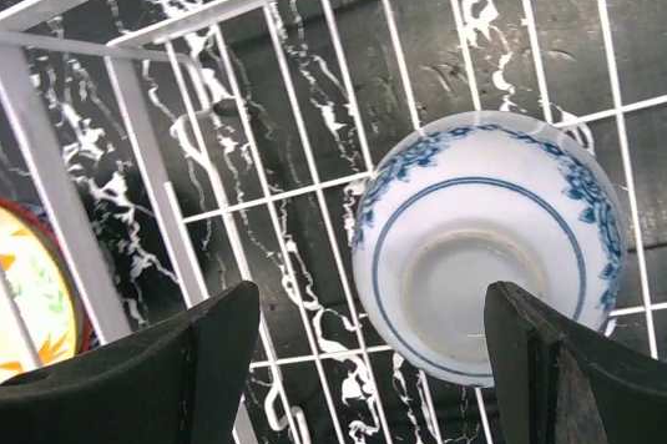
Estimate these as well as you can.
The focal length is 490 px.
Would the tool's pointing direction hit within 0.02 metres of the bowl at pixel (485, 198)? No
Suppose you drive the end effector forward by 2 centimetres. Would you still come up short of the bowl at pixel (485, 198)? Yes
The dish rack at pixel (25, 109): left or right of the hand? Compared with the jaws, the dish rack at pixel (25, 109) is off to the left.
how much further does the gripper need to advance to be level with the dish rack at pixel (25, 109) The fingertips would draw even with the dish rack at pixel (25, 109) after a forward move of 0.071 metres.
